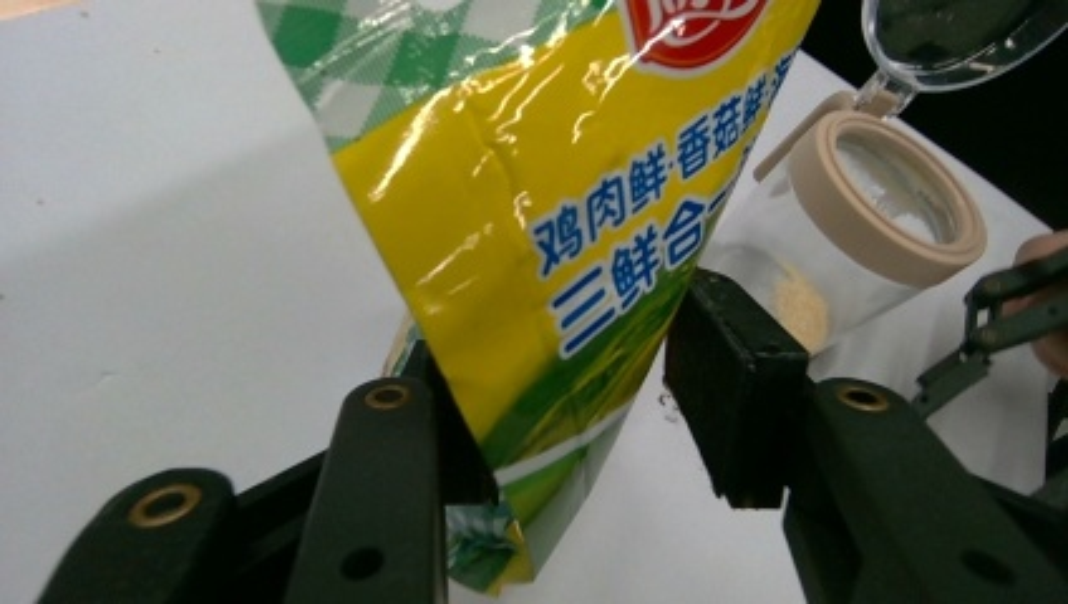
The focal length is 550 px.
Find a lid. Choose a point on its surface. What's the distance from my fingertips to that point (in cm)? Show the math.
Where the fingertips would meet: pixel (583, 311), depth ≈ 11.2 cm
Lid: pixel (840, 167), depth ≈ 20.4 cm
Ahead = object depth - fingertip depth = 20.4 - 11.2 = 9.2 cm
Right of the fingertips ≈ 10.5 cm
Down from the fingertips ≈ -5.3 cm
Distance = √(ahead² + right² + down²) = √(9.2² + 10.5² + (-5.3)²) = 14.9 cm
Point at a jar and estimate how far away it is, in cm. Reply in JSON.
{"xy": [855, 230], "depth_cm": 19.8}
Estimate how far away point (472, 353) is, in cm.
6.4
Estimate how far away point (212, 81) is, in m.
0.247
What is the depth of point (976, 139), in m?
0.670
